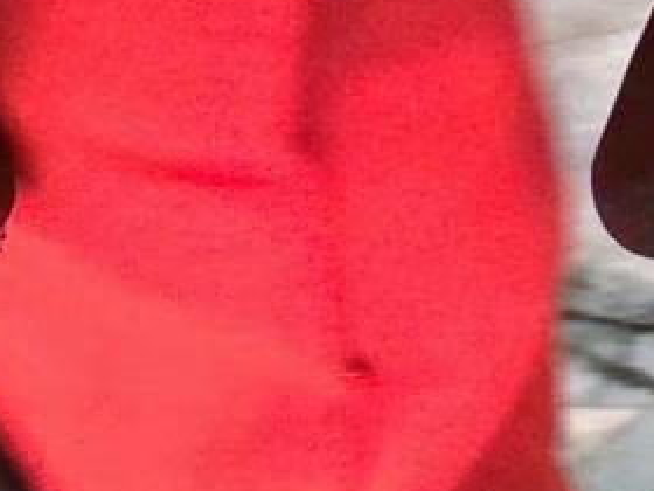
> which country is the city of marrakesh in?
morocco
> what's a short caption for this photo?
close-up of something bright red
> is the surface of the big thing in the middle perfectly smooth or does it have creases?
it has a few creases or dents in it.
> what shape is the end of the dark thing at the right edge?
its lower end is rounded.
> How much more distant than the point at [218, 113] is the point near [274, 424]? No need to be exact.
Compared with the point at [218, 113], the point near [274, 424] is farther from the lens by 1 inch.
